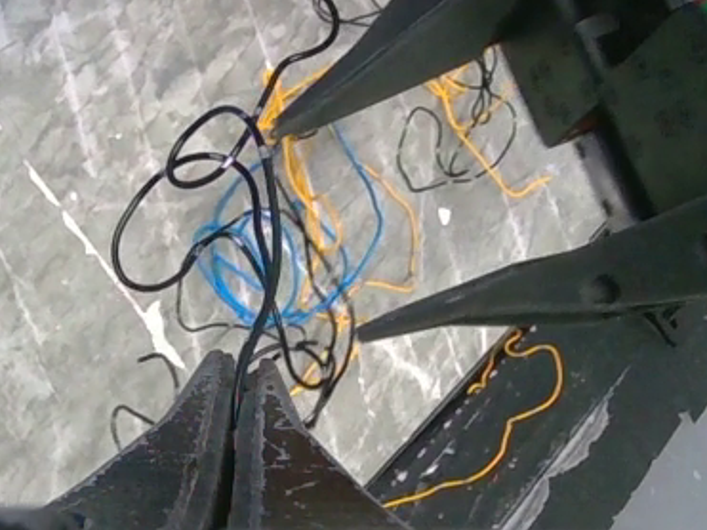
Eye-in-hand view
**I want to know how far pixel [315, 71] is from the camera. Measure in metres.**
0.437m.

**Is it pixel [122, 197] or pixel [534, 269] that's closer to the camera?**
Pixel [534, 269].

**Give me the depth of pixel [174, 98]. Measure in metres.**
0.391m.

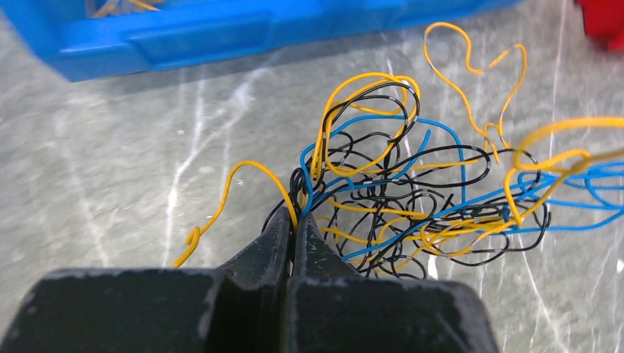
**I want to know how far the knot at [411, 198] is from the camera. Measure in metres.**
0.231m.

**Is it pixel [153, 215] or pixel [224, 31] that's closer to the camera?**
Pixel [224, 31].

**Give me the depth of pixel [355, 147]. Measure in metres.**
0.230m.

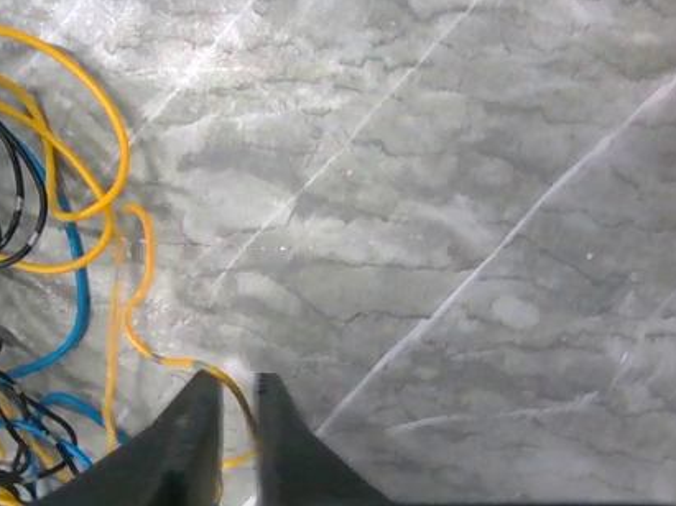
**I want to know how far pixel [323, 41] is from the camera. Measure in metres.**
0.154m.

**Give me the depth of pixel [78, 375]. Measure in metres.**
0.168m.

